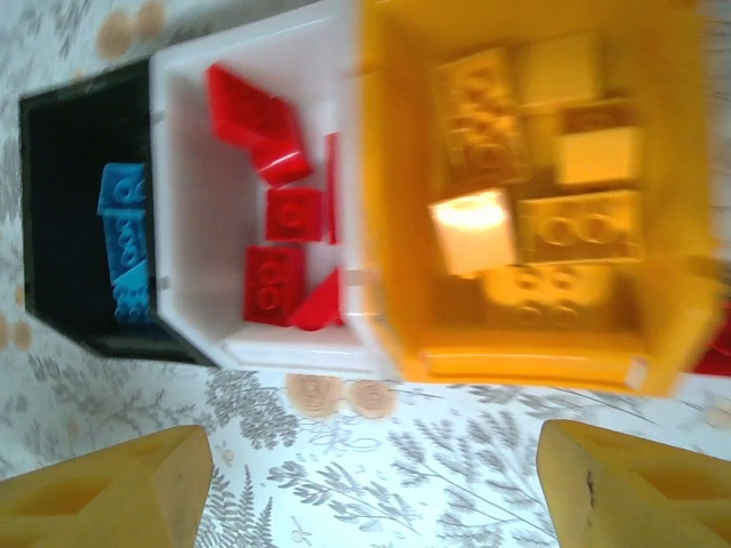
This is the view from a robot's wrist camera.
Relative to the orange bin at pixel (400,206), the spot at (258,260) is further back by 7.1 centimetres.
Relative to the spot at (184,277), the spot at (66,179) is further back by 6.0 centimetres.
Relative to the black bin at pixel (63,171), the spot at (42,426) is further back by 10.7 centimetres.
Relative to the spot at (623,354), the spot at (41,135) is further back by 10.6 centimetres.
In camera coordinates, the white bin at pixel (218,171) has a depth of 26.9 centimetres.
